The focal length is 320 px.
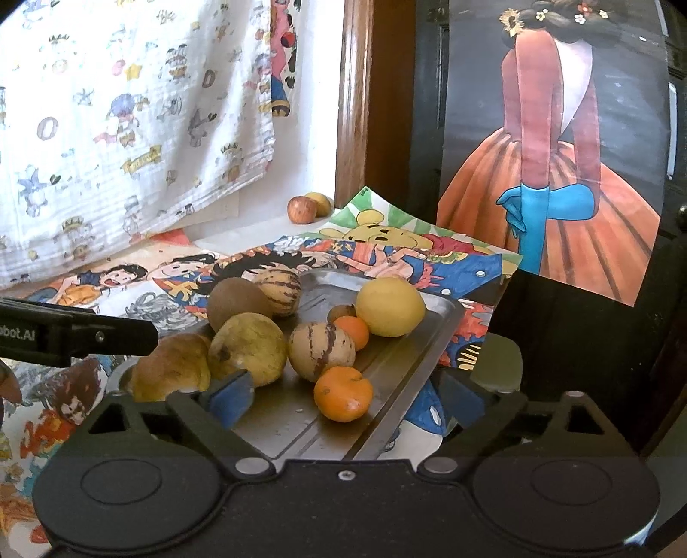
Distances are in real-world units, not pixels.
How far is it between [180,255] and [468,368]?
453 mm

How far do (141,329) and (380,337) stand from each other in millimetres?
204

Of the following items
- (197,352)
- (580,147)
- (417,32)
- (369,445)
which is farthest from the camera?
(417,32)

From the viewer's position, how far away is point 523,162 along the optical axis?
0.636 metres

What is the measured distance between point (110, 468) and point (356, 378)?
16.5 cm

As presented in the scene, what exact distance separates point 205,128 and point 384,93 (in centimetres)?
41.8

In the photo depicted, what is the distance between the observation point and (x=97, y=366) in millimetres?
210

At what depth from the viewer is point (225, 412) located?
0.101 meters

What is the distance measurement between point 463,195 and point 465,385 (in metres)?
0.760

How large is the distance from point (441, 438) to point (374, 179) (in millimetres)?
639

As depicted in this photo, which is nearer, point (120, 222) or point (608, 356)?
point (120, 222)

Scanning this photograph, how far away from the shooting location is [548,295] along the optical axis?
708 millimetres

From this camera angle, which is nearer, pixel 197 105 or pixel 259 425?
pixel 259 425

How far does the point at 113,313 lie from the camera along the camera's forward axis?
292 mm

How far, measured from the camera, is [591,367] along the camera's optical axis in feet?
2.247

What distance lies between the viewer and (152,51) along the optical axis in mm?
310

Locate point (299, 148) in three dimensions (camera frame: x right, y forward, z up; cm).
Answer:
(-10.7, 67.6, 33.7)

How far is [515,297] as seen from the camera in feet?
2.517

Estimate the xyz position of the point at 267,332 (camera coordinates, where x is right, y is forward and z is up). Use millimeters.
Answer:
(-53, 213, -25)

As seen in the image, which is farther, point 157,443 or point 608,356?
point 608,356

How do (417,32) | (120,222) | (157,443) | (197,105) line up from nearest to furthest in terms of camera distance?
(157,443) < (120,222) < (197,105) < (417,32)

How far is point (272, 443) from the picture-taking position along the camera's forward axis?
180mm

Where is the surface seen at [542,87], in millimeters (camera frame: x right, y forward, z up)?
(459, 530, 489)
